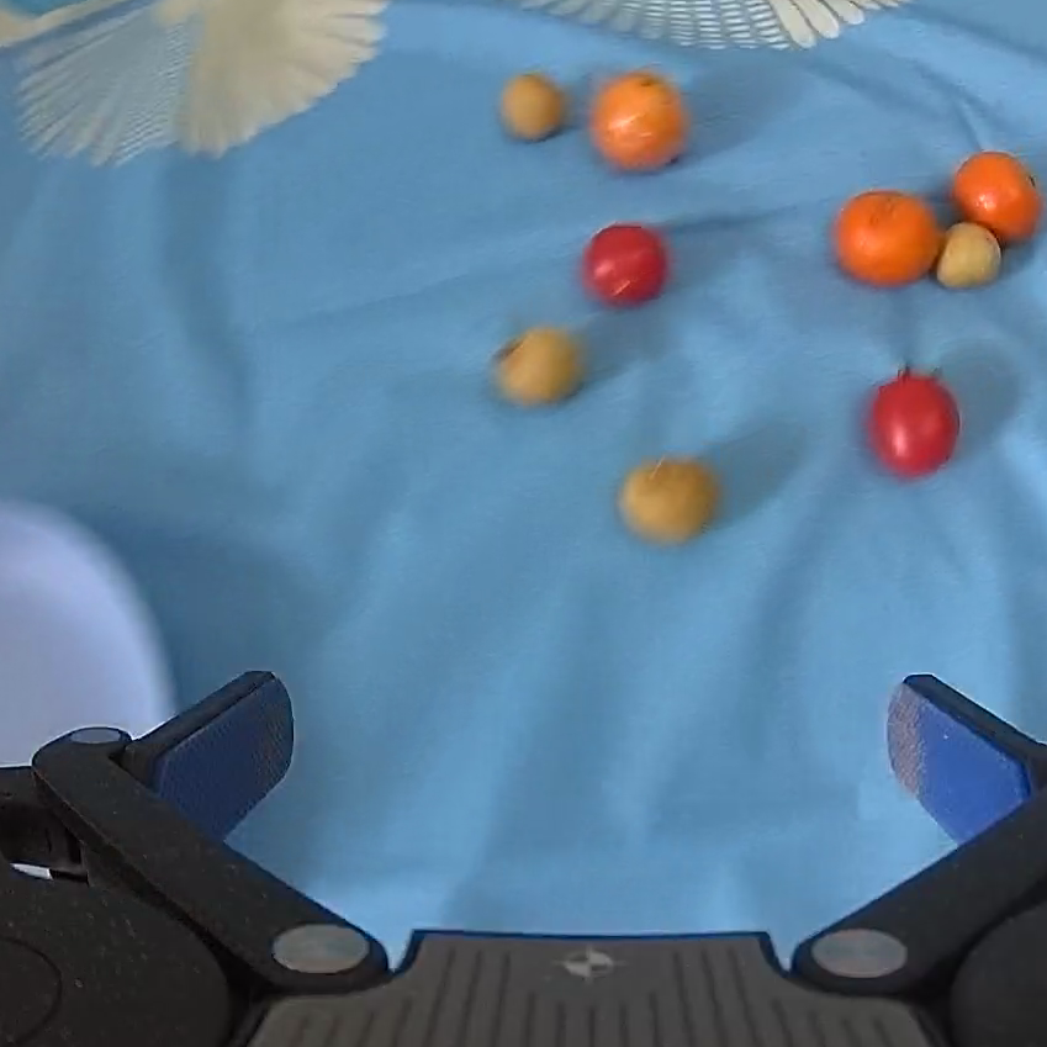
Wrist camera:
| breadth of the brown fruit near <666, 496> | 2.9 cm |
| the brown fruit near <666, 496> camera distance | 27.0 cm |
